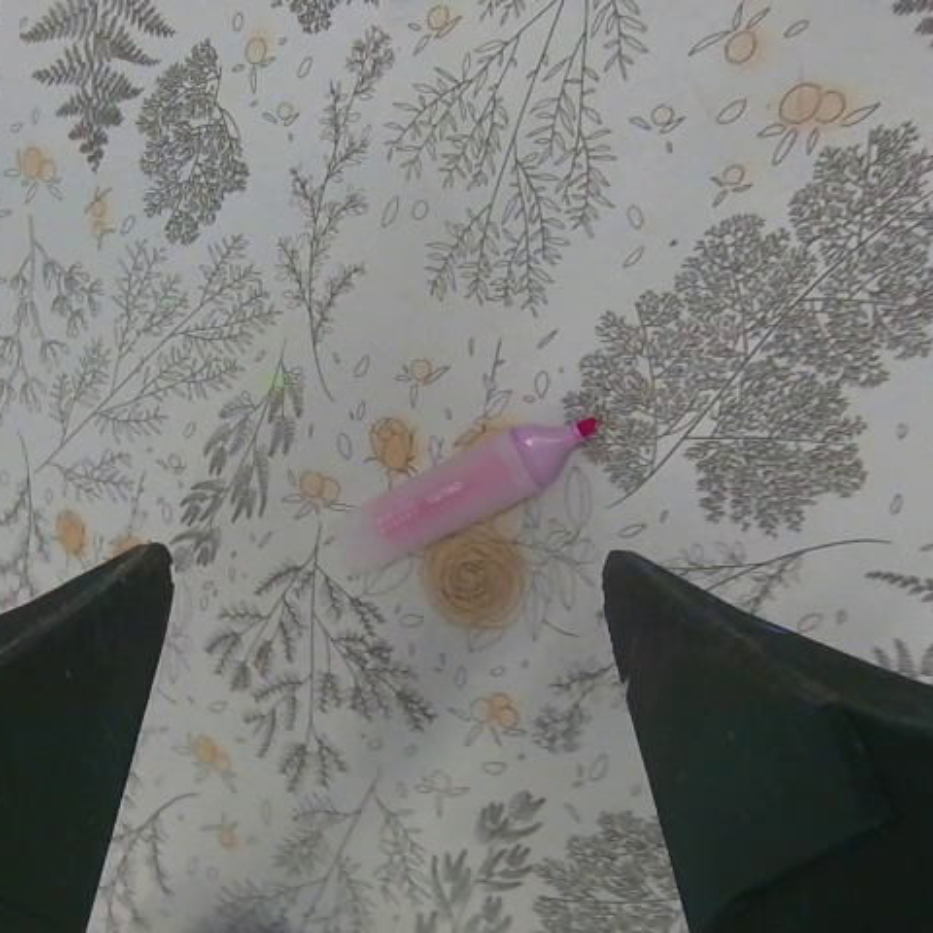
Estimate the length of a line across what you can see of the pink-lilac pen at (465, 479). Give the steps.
Physical span ≈ 2.4 cm
Edge pixels: (454, 457), (485, 520)
Span in pixels = √((485 − 454)² + (520 − 457)²) = 70 px
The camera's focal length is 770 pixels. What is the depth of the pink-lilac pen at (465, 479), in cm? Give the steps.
Depth = focal length × physical span / span in pixels = 770 × 2.4 / 70 = 26.4 cm
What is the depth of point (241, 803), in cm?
33.8
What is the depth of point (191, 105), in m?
0.30
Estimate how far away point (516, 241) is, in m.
0.25
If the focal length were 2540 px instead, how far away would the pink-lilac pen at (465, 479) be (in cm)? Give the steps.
Depth = focal length × physical span / span in pixels = 2540 × 2.4 / 70 = 87.1 cm
